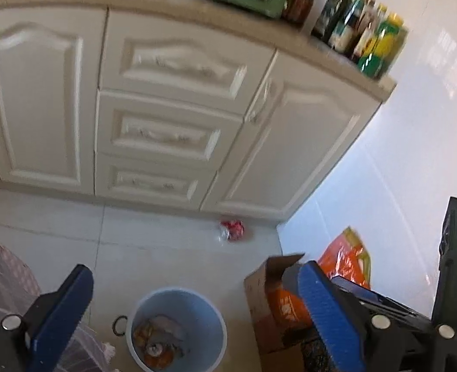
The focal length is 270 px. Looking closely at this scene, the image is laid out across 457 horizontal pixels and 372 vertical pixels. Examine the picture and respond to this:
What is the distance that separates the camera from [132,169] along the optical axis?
32.88 inches

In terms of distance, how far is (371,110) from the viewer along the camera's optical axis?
765mm

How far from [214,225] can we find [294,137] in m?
0.531

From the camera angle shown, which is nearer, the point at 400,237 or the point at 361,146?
the point at 400,237

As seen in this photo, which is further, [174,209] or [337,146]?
[174,209]

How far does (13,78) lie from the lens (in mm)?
498

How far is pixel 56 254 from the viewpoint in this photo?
779mm

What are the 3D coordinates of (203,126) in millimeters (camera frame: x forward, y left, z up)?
(747, 70, 169)

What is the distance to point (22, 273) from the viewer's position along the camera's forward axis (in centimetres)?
38.3

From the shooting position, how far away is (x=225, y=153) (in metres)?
0.838

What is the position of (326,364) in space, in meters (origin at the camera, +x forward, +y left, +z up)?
(0.598, -0.296, -0.492)

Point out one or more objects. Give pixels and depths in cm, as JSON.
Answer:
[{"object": "cardboard box", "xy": [271, 336], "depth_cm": 76.6}, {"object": "light blue trash bin", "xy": [177, 331], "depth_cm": 74.5}]

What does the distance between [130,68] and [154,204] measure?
1.798ft

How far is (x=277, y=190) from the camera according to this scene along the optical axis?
3.353 ft

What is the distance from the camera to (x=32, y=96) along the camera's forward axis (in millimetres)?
560

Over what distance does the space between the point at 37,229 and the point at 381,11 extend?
142.7 centimetres

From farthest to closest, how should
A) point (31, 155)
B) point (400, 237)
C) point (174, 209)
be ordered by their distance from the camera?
point (174, 209), point (31, 155), point (400, 237)

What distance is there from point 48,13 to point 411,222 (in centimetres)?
105.6
